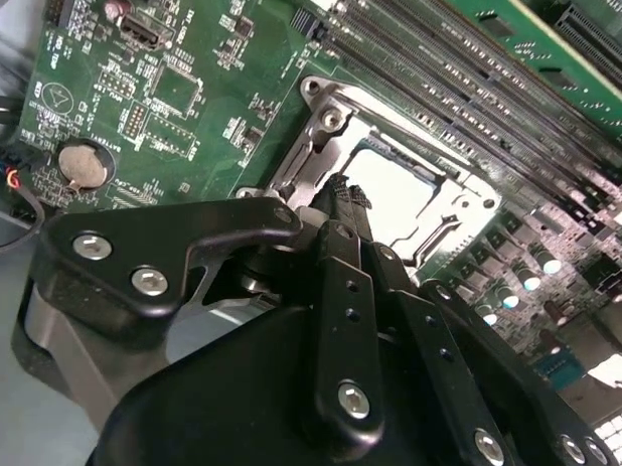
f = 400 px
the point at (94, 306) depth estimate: 6.6 cm.
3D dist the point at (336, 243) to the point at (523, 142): 10.2 cm.
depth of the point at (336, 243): 11.4 cm.
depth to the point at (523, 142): 16.3 cm.
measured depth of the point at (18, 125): 16.5 cm.
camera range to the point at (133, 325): 6.6 cm.
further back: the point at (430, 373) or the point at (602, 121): The point at (602, 121).
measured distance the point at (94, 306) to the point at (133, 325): 0.7 cm.
